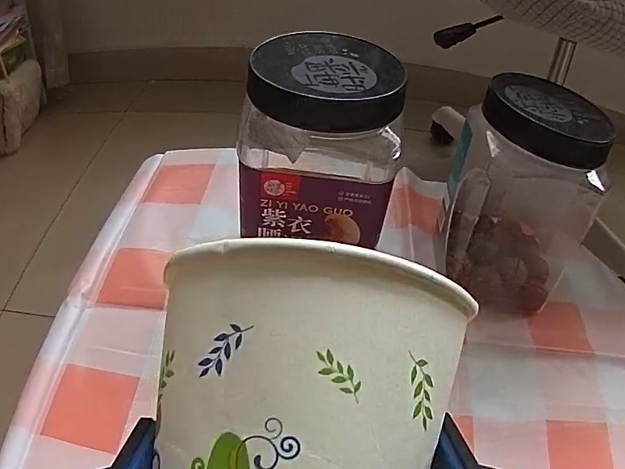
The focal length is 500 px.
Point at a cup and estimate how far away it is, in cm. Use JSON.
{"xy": [306, 361], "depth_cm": 8.8}
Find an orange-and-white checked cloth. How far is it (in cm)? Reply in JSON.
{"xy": [585, 397], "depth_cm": 31.9}
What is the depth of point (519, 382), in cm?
32.7
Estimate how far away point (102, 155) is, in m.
0.948
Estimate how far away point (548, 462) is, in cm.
28.9
